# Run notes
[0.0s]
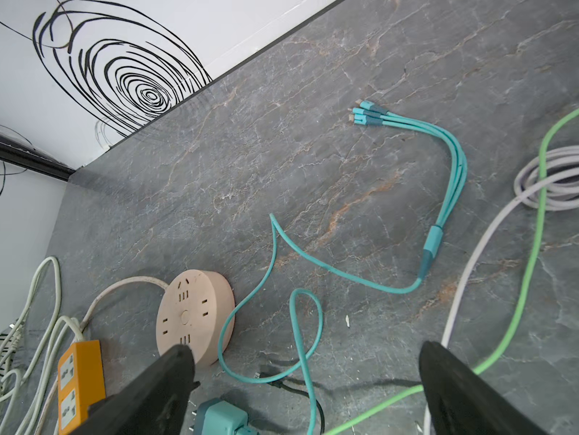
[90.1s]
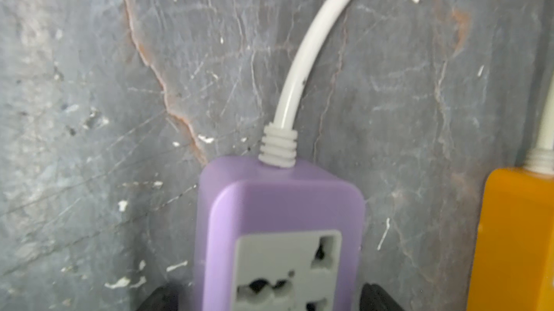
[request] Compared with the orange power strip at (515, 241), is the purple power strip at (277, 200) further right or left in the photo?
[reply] left
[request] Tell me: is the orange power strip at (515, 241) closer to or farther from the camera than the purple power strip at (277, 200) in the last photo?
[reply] farther
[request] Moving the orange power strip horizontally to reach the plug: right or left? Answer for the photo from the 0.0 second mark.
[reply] right
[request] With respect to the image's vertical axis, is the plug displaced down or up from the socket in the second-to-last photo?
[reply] down
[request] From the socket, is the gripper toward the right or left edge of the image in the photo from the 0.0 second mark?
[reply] right
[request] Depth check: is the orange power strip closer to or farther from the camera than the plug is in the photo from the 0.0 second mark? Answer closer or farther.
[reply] farther
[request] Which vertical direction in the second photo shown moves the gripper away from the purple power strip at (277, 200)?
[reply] down
